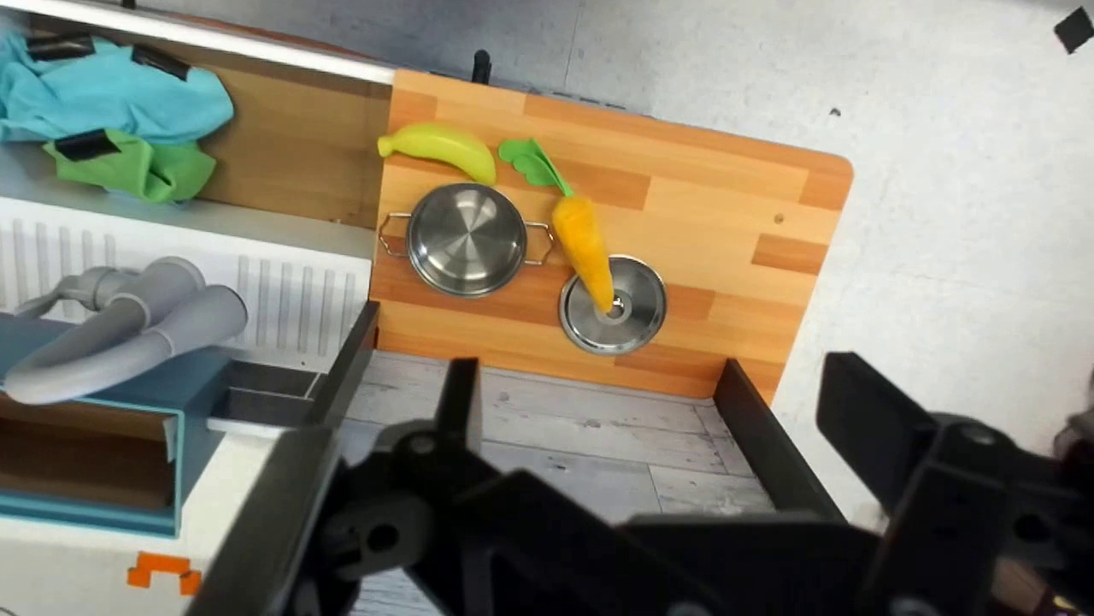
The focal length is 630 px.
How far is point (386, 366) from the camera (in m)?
0.568
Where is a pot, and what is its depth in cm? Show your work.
Location: (467, 239)
Edge pixels: (432, 287), (498, 190)
Size in the image = sqrt((498 - 432)^2 + (287 - 190)^2) = 117 px
Physical size ≈ 10.1 cm
Depth = focal length * physical size / size in the image = 630 * 10.1 / 117 = 54.4 cm
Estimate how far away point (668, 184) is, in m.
0.552
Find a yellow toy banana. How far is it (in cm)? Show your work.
Location: (444, 149)
Edge pixels: (388, 135), (495, 162)
Size in the image = sqrt((495 - 388)^2 + (162 - 135)^2) = 110 px
Physical size ≈ 9.0 cm
Depth = focal length * physical size / size in the image = 630 * 9.0 / 110 = 51.5 cm
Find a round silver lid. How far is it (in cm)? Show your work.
Location: (637, 300)
Edge pixels: (564, 333), (662, 284)
Size in the image = sqrt((662 - 564)^2 + (333 - 284)^2) = 110 px
Physical size ≈ 10.2 cm
Depth = focal length * physical size / size in the image = 630 * 10.2 / 110 = 58.4 cm
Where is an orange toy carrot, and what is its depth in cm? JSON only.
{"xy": [584, 244], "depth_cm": 53.0}
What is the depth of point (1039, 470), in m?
0.116
